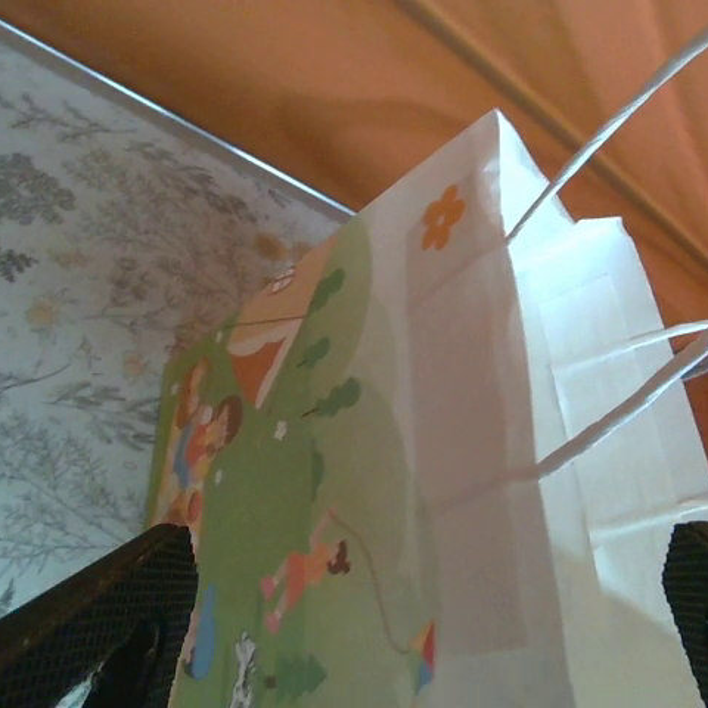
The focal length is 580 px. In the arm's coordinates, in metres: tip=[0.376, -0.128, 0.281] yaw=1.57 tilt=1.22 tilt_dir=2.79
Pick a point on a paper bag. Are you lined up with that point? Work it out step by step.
Paper bag: pixel (391, 487)
Going straight down, the gripper lands at: (19, 682)
Gap right in the image ≈ 0.048 m
Gap up in the image ≈ 0.046 m
Image right, in the arm's axes = (cos(yaw), sin(yaw)) = (cos(1.57), sin(1.57)) = (0.001, 1.000)
Image up, in the arm's axes = (-sin(yaw), cos(yaw)) = (-1.000, 0.001)
Move = gap right × image right + gap up × image up = 0.048 × (0.001, 1.000) + 0.046 × (-1.000, 0.001) = (-0.046, 0.048) m
New position = tip + move = (0.376, -0.128) + (-0.046, 0.048) = (0.330, -0.080) m
Distance to move = √((-0.046)² + 0.048²) = 0.066 m
Lined up (within 0.02 m)? 0.066 ≥ 0.02, so no
